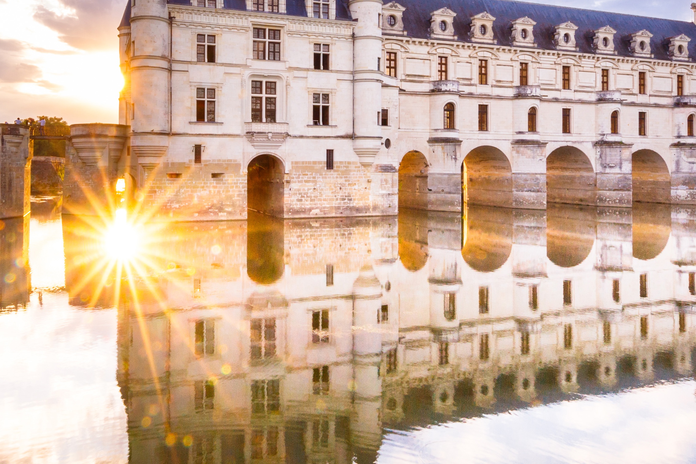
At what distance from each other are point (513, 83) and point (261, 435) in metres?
32.4

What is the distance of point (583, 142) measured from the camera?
36765mm

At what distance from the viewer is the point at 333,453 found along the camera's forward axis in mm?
5939

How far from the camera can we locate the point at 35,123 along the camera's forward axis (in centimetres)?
6687

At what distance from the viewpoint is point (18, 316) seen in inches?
449

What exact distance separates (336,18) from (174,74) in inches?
288

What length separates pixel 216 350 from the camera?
9061 mm

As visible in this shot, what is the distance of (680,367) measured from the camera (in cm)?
812

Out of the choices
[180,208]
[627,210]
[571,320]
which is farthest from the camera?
[627,210]

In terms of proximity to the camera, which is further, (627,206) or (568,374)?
(627,206)

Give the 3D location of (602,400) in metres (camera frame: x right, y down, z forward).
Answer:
(2.86, 1.90, 7.05)

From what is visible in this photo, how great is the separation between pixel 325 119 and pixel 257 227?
19.9 ft

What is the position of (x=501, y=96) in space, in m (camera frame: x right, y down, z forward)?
(8.58, -7.55, 35.00)

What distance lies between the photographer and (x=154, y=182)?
26453 millimetres

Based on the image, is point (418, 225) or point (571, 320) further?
point (418, 225)

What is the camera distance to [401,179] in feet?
132

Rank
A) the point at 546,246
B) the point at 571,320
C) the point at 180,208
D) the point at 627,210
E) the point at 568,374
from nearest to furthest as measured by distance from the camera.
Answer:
1. the point at 568,374
2. the point at 571,320
3. the point at 546,246
4. the point at 180,208
5. the point at 627,210

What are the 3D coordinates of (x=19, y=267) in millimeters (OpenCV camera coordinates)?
(-7901, 834, 16736)

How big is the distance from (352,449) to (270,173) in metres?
26.2

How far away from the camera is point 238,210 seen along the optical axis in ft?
90.9

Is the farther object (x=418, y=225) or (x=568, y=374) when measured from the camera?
(x=418, y=225)

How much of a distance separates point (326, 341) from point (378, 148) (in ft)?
67.6

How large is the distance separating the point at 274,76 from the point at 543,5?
68.6 feet
